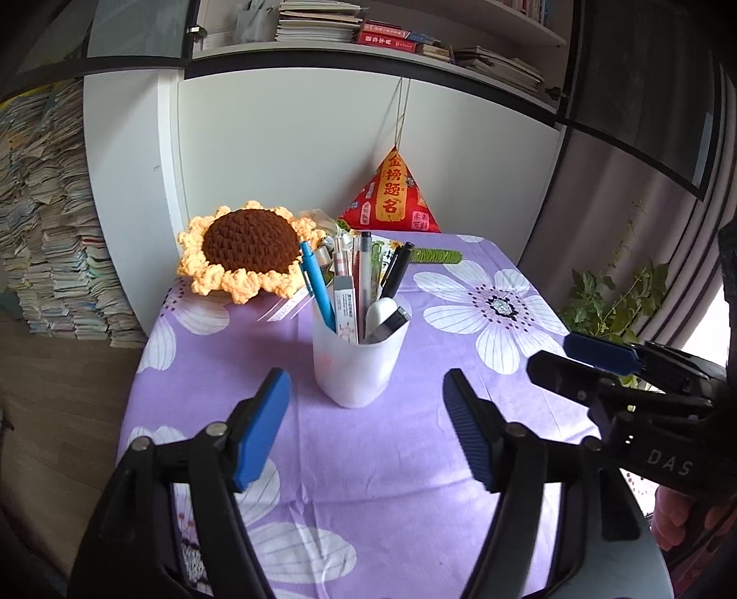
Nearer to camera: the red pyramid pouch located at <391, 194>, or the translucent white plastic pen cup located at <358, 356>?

The translucent white plastic pen cup is in front.

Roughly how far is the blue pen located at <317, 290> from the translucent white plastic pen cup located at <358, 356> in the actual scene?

The distance is about 55 millimetres.

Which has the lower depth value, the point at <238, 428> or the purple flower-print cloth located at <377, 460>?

The point at <238, 428> is closer to the camera.

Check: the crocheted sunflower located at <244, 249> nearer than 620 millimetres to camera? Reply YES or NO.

YES

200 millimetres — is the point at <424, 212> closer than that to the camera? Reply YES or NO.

NO

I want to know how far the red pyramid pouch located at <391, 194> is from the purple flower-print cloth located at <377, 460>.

Around 488 millimetres.

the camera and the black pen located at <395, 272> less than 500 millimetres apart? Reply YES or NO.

YES

